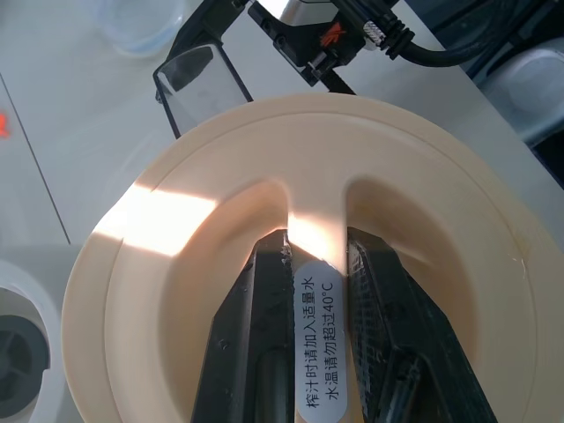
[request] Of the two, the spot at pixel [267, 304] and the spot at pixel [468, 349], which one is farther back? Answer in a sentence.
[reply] Ranking the spot at pixel [267, 304] and the spot at pixel [468, 349] by depth, the farther comes out as the spot at pixel [468, 349].
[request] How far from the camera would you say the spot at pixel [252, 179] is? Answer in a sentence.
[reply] The distance from the camera to the spot at pixel [252, 179] is 99 millimeters.
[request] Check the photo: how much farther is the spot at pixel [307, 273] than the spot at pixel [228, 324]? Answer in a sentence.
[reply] From the camera, the spot at pixel [307, 273] is more distant than the spot at pixel [228, 324] by 22 millimeters.
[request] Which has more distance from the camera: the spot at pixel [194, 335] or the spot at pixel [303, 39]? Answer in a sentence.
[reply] Between the spot at pixel [303, 39] and the spot at pixel [194, 335], the greater distance from the camera belongs to the spot at pixel [303, 39].
